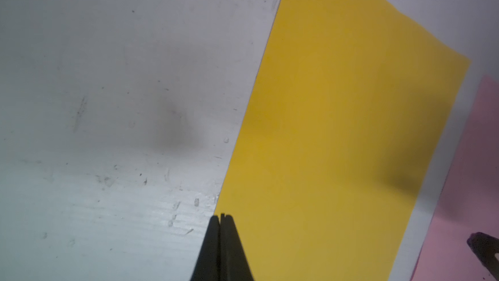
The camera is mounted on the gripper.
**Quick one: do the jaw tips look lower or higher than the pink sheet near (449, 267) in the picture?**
The jaw tips are higher in the picture.

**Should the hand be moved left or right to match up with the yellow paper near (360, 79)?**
Easy: right.

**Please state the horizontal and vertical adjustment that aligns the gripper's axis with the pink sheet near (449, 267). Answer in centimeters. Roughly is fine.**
The sideways and vertical offset from the gripper's axis to the pink sheet near (449, 267) is 28 cm to the right and 17 cm down.

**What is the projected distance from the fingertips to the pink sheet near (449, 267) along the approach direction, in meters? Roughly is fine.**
Around 0.07 m forward.

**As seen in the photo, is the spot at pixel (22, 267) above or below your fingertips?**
In the photo, the spot at pixel (22, 267) is below the fingertips.

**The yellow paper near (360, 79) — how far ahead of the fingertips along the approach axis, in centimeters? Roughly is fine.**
9 cm or so.

